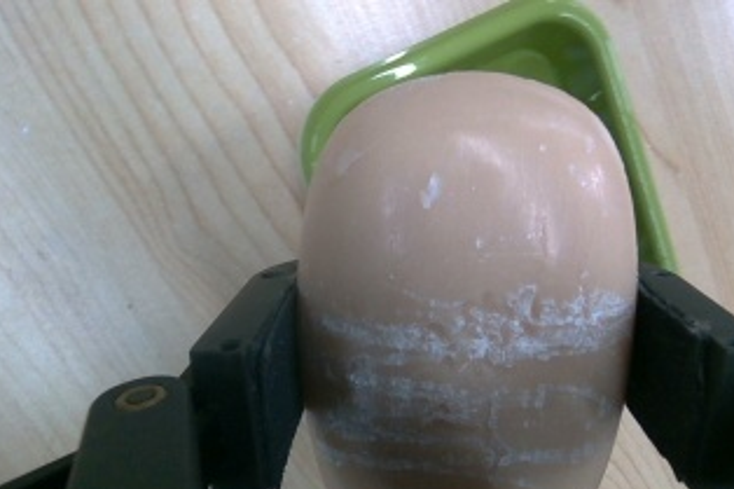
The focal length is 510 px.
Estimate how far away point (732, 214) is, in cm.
20.8
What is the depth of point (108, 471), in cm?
5.4
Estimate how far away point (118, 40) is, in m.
0.15
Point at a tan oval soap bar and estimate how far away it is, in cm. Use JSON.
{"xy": [468, 265], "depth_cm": 6.8}
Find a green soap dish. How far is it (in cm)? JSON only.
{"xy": [536, 40], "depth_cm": 14.4}
